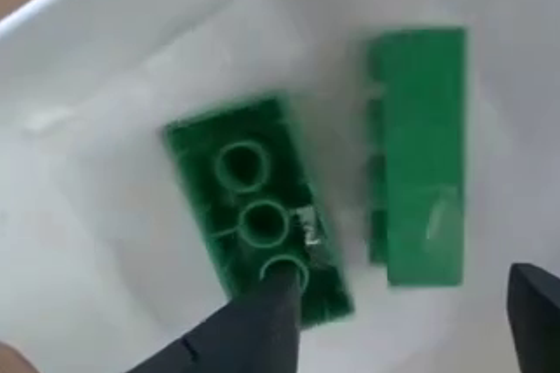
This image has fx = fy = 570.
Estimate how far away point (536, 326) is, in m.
0.091
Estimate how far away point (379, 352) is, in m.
0.195
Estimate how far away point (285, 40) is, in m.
0.161
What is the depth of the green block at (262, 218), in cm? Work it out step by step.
Physical span ≈ 3.3 cm
Opposite edges: (204, 239), (317, 199)
Span in the image = √((317 − 204)² + (239 − 199)²) = 120 px
Depth = focal length × physical span / span in the image = 570 × 3.3 / 120 = 15.7 cm
